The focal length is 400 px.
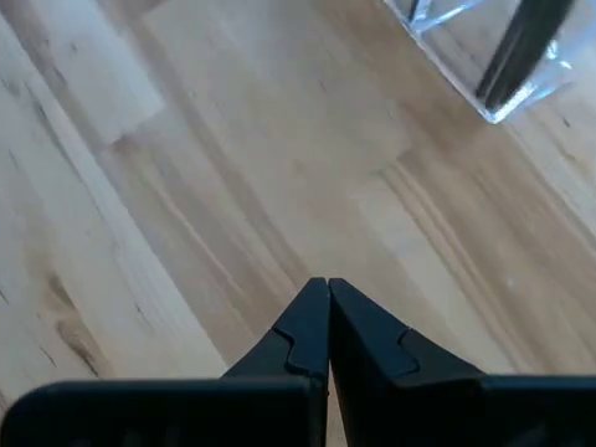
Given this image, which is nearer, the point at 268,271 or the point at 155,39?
the point at 268,271

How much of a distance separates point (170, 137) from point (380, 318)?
5.95 inches

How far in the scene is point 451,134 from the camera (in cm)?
18.7

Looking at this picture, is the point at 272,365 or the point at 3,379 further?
the point at 3,379

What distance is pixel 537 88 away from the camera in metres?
0.19

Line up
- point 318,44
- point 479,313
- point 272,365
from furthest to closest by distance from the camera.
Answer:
1. point 318,44
2. point 479,313
3. point 272,365

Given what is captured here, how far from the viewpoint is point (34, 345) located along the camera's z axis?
0.18 m

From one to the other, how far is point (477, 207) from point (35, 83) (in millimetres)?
226

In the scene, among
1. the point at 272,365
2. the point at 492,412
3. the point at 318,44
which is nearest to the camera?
the point at 492,412

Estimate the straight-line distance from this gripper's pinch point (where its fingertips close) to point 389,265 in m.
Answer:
0.08

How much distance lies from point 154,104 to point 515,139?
0.17m

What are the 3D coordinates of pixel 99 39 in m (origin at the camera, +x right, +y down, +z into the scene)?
(-0.102, -0.095, 0.204)

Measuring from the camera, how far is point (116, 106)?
0.650 ft

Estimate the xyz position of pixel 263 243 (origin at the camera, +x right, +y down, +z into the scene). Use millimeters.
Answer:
(-16, 9, 184)

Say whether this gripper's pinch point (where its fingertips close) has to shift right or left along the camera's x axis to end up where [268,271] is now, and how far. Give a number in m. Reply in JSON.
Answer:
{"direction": "left", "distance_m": 0.022}

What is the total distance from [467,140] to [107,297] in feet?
0.60

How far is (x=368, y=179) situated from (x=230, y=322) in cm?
9.0

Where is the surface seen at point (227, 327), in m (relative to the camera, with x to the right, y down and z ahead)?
(-0.031, 0.046, 0.179)

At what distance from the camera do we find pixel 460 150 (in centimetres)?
18.6

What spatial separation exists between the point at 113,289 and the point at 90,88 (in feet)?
0.34

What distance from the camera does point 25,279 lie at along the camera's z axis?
0.19 metres

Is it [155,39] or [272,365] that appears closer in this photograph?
[272,365]

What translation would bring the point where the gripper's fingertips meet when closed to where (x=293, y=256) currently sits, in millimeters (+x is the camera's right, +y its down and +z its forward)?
(-11, -4, 73)

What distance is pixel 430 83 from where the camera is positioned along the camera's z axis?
7.54 inches

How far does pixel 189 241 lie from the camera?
18.5cm

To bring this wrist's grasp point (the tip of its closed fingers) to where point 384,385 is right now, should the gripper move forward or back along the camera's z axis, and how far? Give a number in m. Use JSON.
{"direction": "back", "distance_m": 0.048}

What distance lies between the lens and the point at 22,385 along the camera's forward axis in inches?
7.02
